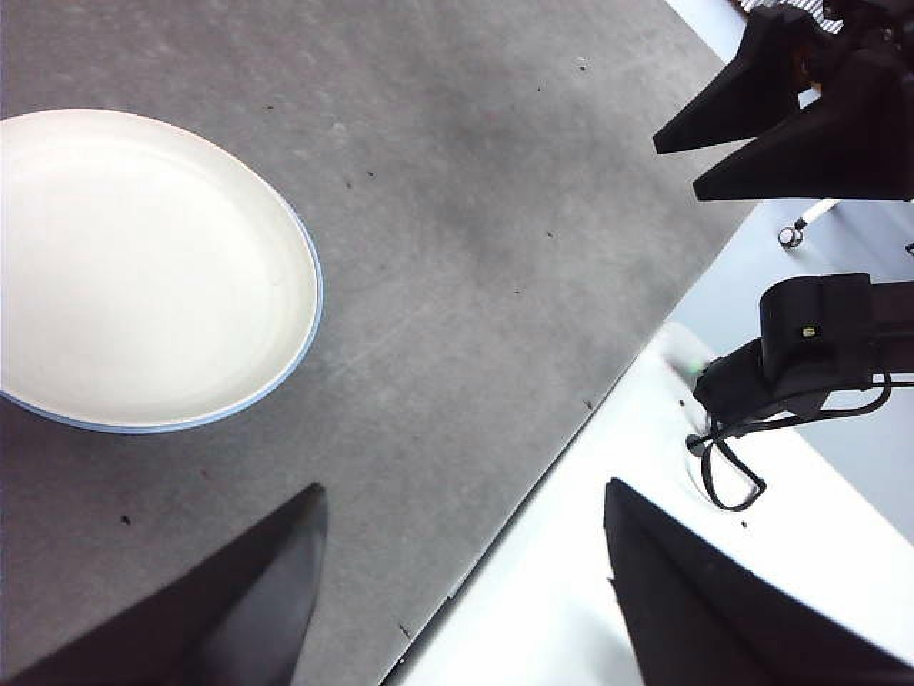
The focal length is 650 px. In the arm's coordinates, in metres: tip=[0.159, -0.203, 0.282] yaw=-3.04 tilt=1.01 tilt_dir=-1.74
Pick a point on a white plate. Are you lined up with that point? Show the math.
White plate: pixel (163, 272)
Spot straight below the gripper: (262, 677)
Gap right in the image: about -0.094 m
Gap up in the image: about 0.198 m
Image right, in the arm's axes = (cos(yaw), sin(yaw)) = (cos(-3.04), sin(-3.04)) = (-0.995, -0.101)
Image up, in the arm's axes = (-sin(yaw), cos(yaw)) = (0.101, -0.995)
Move = gap right * image right + gap up * image up = -0.094 * (-0.995, -0.101) + 0.198 * (0.101, -0.995) = (0.114, -0.188) m
Goal = tip + move = (0.159, -0.203) + (0.114, -0.188) = (0.273, -0.391) m
Length of the move = sqrt(0.114^2 + (-0.188)^2) = 0.220 m
Lined up (within 0.02 m)? 0.220 >= 0.02, so no
